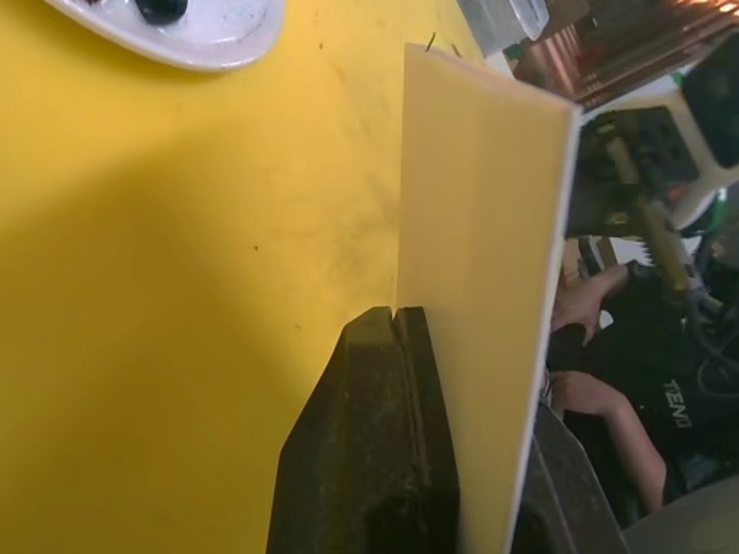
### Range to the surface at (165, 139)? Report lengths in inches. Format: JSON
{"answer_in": 5.0}

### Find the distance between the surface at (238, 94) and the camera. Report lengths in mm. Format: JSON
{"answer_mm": 155}

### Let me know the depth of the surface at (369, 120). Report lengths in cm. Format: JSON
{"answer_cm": 22.0}

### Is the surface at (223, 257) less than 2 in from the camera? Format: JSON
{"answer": false}

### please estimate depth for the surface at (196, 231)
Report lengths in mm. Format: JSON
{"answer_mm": 124}

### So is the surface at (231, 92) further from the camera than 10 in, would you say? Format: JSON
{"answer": false}

